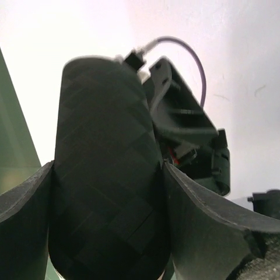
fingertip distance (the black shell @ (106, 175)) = 1 in
